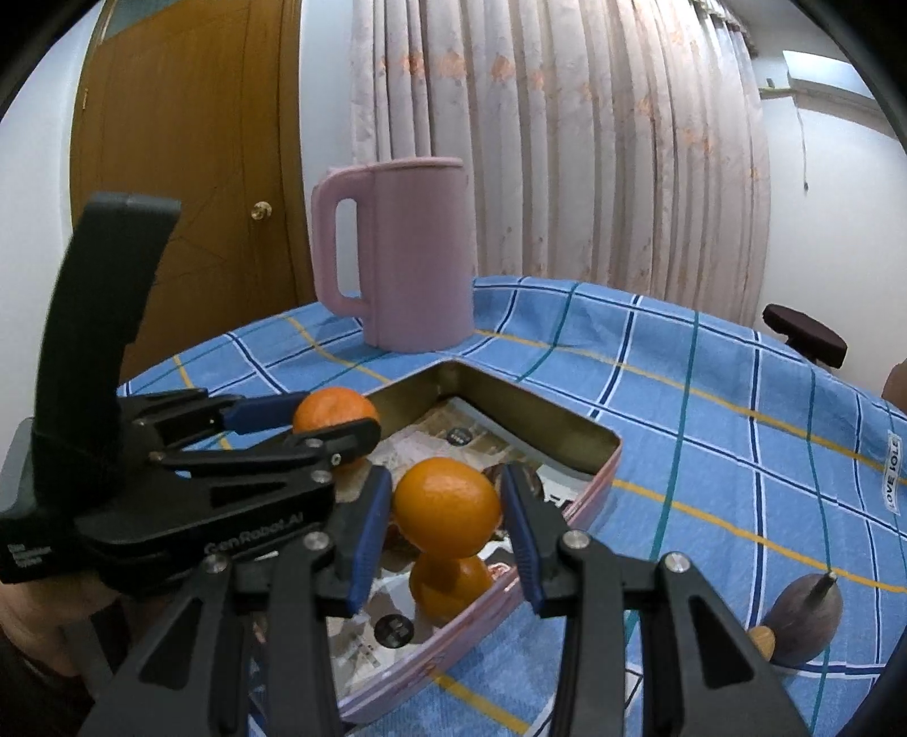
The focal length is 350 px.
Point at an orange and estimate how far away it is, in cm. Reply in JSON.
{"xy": [445, 505], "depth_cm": 10.7}
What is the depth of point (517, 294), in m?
0.432
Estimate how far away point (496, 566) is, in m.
0.159
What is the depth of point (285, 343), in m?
0.385
